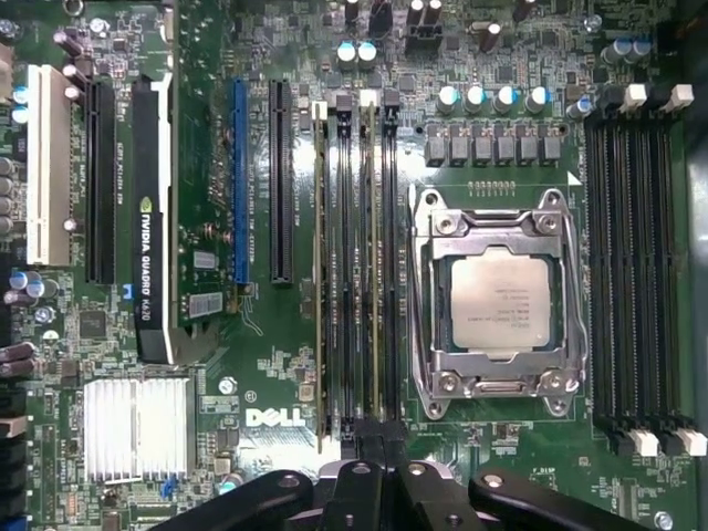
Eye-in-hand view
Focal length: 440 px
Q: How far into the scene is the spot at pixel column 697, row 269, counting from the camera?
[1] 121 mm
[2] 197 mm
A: 2
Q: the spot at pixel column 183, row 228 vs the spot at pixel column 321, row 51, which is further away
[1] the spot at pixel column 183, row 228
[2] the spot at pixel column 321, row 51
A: 2
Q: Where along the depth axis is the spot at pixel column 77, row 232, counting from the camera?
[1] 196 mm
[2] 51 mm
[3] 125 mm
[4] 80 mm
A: 1
